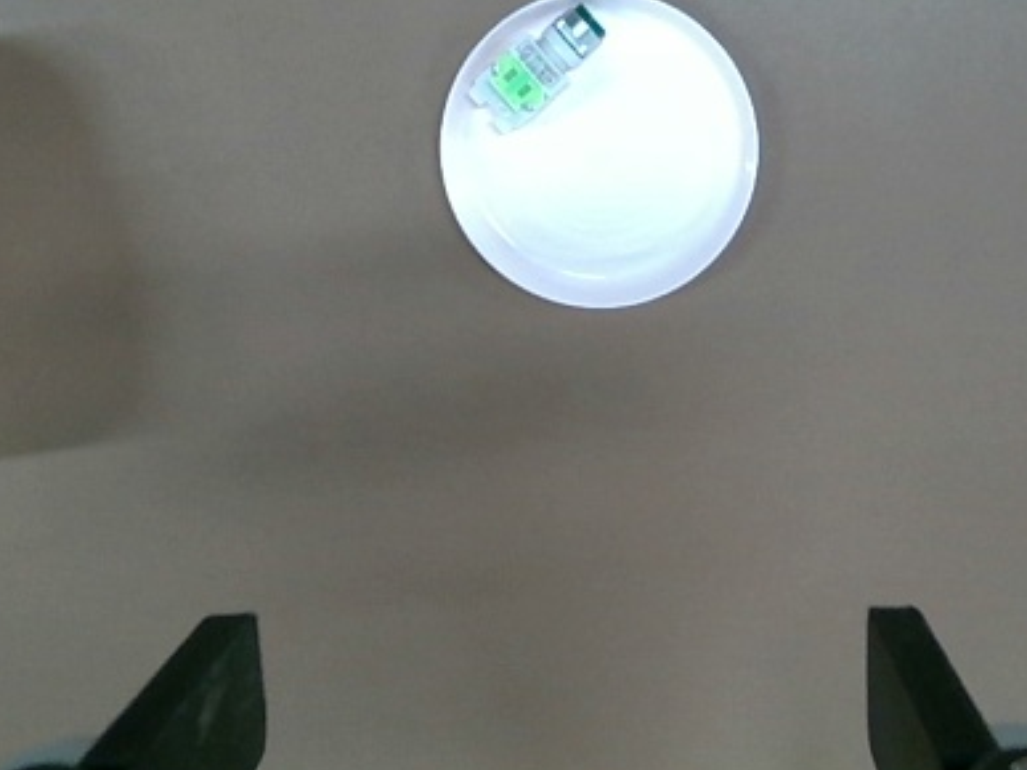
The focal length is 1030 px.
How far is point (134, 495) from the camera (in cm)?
65.9
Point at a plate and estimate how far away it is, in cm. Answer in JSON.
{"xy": [601, 205], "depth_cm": 61.6}
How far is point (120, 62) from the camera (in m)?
0.61
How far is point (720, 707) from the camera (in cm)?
67.1
